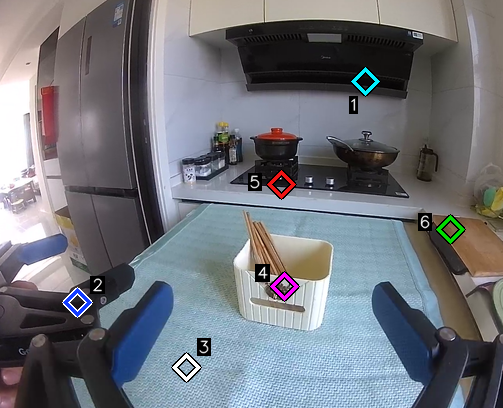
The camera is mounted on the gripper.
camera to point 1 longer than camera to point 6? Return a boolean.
True
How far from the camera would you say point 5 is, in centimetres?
100.8 centimetres
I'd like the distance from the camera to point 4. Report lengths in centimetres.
36.2 centimetres
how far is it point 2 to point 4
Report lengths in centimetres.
31.4 centimetres
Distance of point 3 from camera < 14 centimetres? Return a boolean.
False
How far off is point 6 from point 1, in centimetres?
88.1 centimetres
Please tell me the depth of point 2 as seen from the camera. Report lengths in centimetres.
9.4 centimetres
